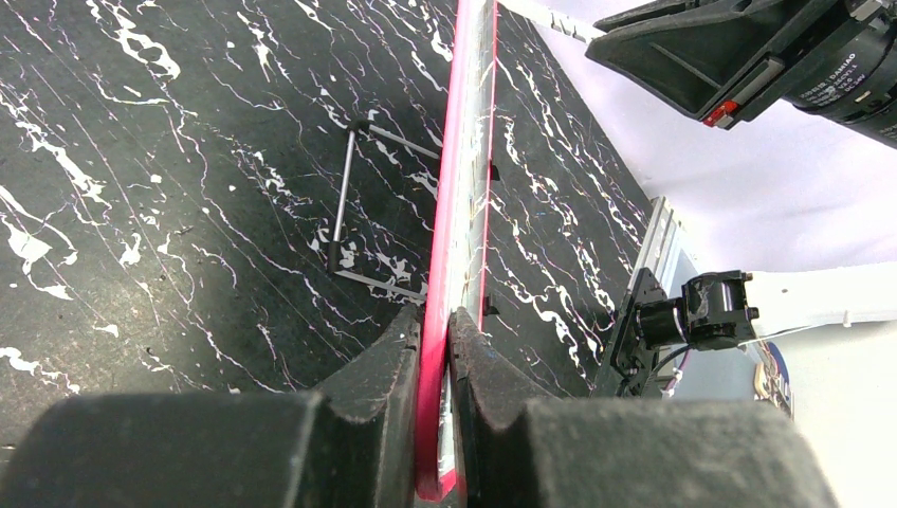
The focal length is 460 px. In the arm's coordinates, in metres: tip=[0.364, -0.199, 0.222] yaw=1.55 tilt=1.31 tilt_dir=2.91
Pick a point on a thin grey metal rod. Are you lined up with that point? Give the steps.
Thin grey metal rod: pixel (350, 148)
Spot straight below the gripper: (239, 370)
Offset right in the image ≈ 0.064 m
Offset up in the image ≈ 0.196 m
Image right, in the arm's axes = (cos(yaw), sin(yaw)) = (cos(1.55), sin(1.55)) = (0.021, 1.000)
Image up, in the arm's axes = (-sin(yaw), cos(yaw)) = (-1.000, 0.021)
Move = offset right × image right + offset up × image up = 0.064 × (0.021, 1.000) + 0.196 × (-1.000, 0.021) = (-0.195, 0.068) m
Target = tip + move = (0.364, -0.199) + (-0.195, 0.068) = (0.169, -0.131) m
Distance to move = √((-0.195)² + 0.068²) = 0.207 m
Lined up (within 0.02 m)? 0.207 ≥ 0.02, so no
